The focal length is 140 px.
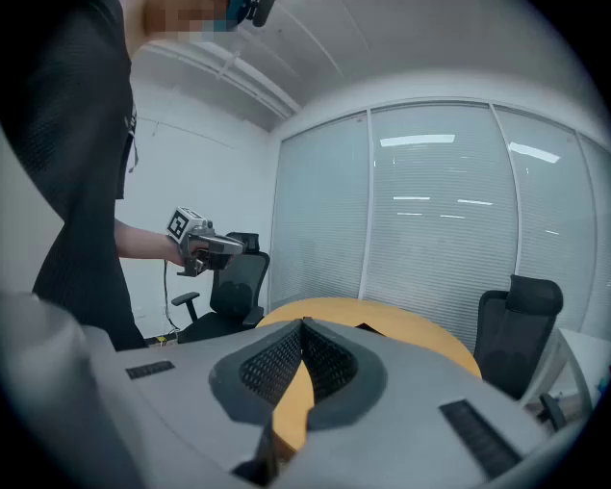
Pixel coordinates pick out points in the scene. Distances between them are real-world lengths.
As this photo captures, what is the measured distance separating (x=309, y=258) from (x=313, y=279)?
0.659 feet

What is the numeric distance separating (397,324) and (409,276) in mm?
366

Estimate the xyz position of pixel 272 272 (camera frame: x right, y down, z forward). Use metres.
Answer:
(-0.382, 0.332, 1.653)

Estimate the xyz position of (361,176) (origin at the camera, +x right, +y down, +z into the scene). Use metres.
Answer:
(0.444, -0.541, 1.055)

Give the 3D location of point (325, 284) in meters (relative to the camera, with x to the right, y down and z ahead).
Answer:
(0.178, 0.352, 1.244)

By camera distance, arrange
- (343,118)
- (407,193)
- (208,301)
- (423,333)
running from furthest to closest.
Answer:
(208,301) → (343,118) → (407,193) → (423,333)

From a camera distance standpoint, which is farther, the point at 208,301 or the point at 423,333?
the point at 208,301

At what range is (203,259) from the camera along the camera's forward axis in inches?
12.20

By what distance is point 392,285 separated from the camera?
92.6 cm

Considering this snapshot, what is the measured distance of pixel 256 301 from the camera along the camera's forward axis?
1.048 metres

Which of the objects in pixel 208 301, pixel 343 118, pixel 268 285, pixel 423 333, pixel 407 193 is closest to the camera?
pixel 423 333

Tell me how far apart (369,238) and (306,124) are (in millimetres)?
1410

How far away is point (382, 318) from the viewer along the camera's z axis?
0.726 meters

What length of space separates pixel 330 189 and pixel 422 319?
47.00 inches

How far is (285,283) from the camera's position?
153.4 cm

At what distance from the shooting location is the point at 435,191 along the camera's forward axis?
742mm

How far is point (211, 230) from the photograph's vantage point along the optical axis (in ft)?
1.124

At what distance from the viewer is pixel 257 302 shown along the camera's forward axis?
1050 mm

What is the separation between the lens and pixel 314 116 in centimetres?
129.5

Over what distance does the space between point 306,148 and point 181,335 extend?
1910mm

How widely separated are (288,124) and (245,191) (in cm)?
101.2
